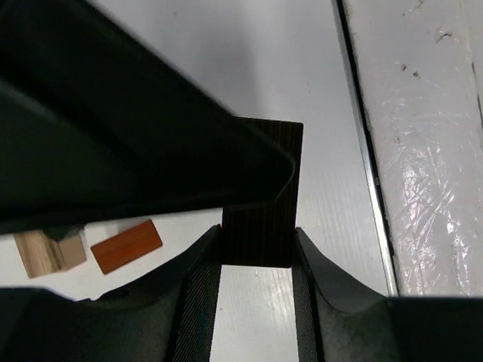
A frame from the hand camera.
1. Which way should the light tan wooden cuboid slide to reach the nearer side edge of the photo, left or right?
left
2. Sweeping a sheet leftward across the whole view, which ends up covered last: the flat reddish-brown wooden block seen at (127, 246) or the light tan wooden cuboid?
the light tan wooden cuboid
